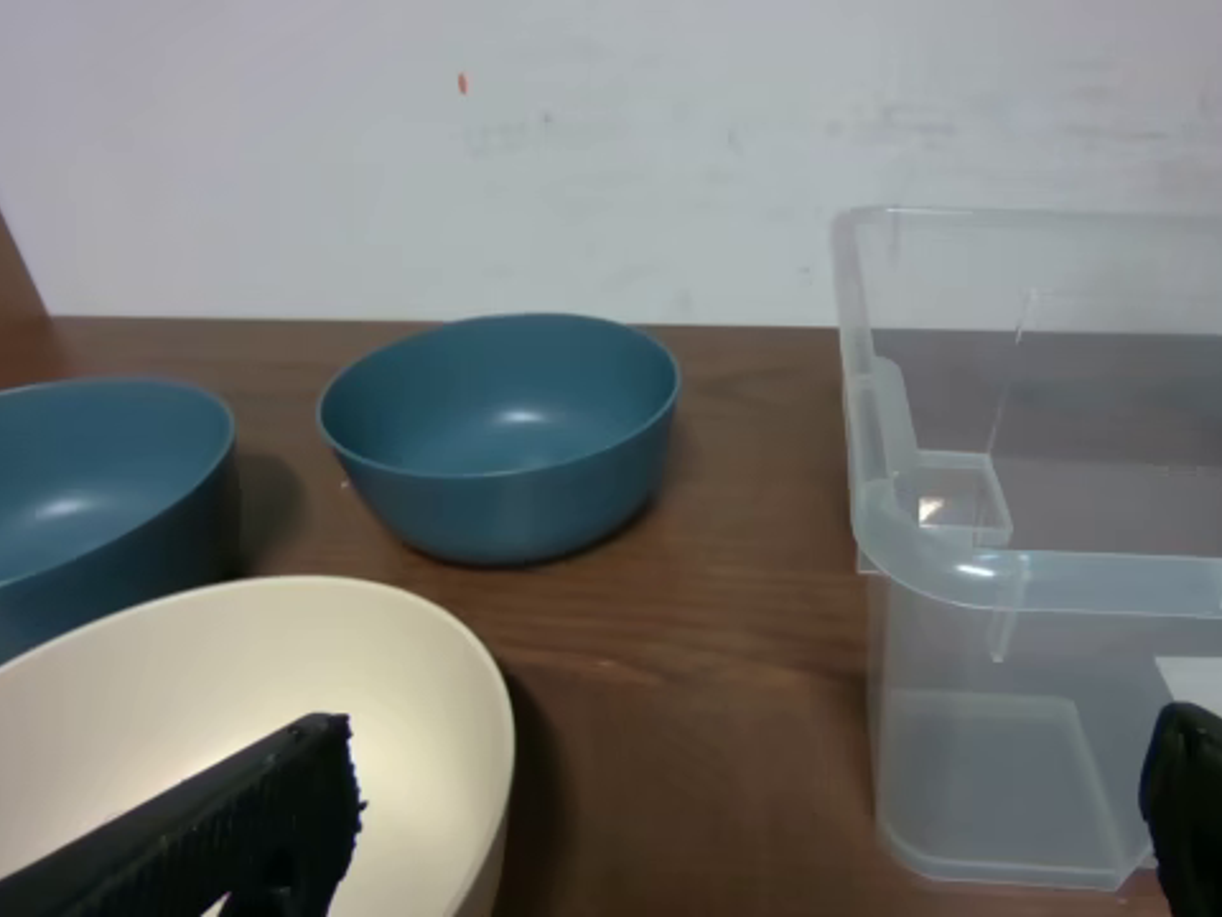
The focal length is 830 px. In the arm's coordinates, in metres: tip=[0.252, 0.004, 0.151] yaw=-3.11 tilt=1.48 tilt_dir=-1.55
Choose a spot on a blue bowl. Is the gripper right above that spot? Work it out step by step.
Blue bowl: pixel (500, 419)
Going straight down, the gripper lands: below the image
Error right in the image ≈ -0.127 m
Error up in the image ≈ 0.352 m
Image right, in the arm's axes = (cos(yaw), sin(yaw)) = (cos(-3.11), sin(-3.11)) = (-1.000, -0.032)
Image up, in the arm's axes = (-sin(yaw), cos(yaw)) = (0.032, -1.000)
Move = error right · image right + error up · image up = -0.127 · (-1.000, -0.032) + 0.352 · (0.032, -1.000) = (0.138, -0.348) m
New position = tip + move = (0.252, 0.004) + (0.138, -0.348) = (0.390, -0.344) m
Length of the move = √(0.138² + (-0.348)²) = 0.374 m
Lined up (within 0.02 m)? 0.374 ≥ 0.02, so no
